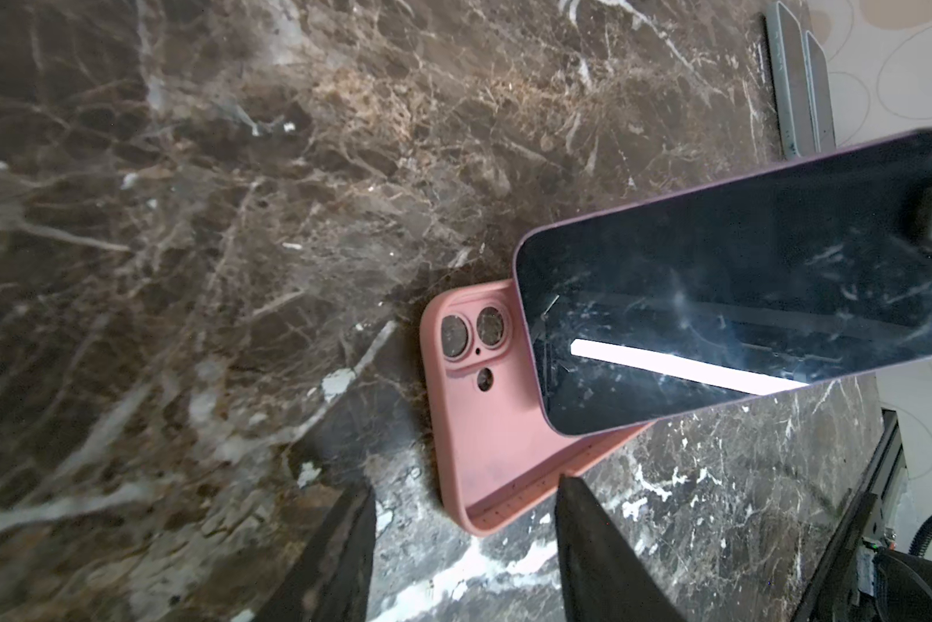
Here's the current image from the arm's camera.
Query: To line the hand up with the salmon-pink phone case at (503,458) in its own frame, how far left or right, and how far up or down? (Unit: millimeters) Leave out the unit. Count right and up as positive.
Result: (15, -29)
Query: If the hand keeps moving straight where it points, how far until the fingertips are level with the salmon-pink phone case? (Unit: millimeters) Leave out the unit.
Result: 37
